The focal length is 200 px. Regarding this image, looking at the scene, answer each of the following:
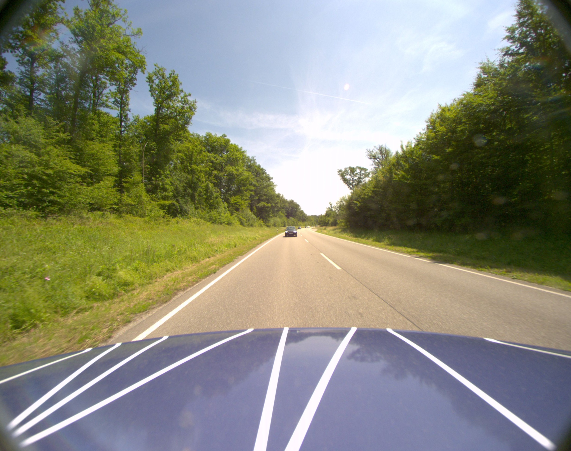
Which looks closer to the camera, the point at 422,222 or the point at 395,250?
the point at 395,250

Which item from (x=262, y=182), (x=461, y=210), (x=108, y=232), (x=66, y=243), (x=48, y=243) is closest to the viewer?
(x=48, y=243)

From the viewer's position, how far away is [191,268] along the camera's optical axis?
8.97m

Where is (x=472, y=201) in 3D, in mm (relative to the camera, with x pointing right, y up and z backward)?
(13218, 1837, -14233)

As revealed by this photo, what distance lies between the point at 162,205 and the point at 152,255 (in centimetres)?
1346

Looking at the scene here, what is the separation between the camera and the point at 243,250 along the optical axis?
14.3m

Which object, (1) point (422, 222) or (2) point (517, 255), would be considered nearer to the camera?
(2) point (517, 255)

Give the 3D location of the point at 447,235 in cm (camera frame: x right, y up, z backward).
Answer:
(1240, -58, -1543)

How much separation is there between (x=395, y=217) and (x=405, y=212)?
2.24 meters

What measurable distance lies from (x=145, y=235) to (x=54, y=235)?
450 centimetres

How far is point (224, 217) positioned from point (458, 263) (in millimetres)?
31559

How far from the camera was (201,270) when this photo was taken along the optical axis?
818 cm

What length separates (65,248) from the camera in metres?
6.98

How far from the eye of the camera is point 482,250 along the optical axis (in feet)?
32.6

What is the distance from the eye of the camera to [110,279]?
20.4ft

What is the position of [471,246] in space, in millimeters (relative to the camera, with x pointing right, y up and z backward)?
(9819, -993, -10623)

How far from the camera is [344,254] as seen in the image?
11.4m

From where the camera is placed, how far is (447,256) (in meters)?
10.4

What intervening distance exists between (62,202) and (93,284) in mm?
7569

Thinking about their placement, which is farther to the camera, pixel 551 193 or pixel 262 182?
pixel 262 182

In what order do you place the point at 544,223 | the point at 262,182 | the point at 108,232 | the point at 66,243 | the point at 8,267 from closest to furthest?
1. the point at 8,267
2. the point at 66,243
3. the point at 108,232
4. the point at 544,223
5. the point at 262,182

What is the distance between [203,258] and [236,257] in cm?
167

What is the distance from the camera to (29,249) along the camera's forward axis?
254 inches
